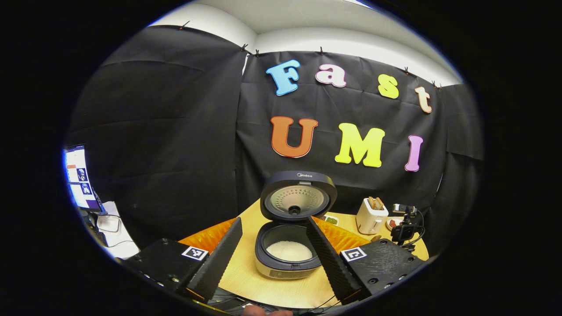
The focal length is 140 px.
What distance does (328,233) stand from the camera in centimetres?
10.5

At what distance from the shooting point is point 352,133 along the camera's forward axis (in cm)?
83.9

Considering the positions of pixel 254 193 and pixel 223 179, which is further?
pixel 254 193

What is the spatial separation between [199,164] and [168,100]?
1.552ft

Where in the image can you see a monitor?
[79, 180]

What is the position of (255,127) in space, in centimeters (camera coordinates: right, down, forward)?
(-17.7, -25.8, 97.3)

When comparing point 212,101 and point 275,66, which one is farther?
point 275,66

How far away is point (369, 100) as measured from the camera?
0.753 metres

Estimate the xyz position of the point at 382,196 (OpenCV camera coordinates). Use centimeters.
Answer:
(73.4, 30.0, 77.4)

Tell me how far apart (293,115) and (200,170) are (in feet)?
2.431

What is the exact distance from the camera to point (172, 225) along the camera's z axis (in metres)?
0.575

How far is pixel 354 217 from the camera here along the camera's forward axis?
0.726 meters

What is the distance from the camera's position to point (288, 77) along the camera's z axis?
2.905ft

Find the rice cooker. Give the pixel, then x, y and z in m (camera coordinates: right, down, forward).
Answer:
(290, 259), at (0.034, 0.388, 0.365)

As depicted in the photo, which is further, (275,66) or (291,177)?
(275,66)

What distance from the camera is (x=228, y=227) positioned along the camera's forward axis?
119 millimetres

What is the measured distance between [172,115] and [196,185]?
1.623ft

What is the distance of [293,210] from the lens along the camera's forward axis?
1.400 ft

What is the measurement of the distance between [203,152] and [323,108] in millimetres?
846
